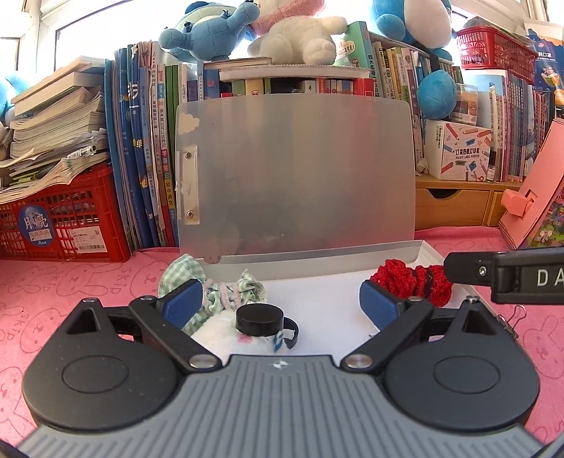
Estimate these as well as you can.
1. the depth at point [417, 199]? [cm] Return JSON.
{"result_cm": 36.6}
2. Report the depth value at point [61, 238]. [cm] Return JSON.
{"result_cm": 30.7}
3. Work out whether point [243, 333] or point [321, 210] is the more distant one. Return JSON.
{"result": "point [321, 210]"}
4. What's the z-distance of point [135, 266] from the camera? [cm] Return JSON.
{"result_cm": 31.7}
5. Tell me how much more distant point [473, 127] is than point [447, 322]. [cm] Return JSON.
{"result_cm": 25.1}
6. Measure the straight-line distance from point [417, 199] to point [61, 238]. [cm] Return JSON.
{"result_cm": 56.2}
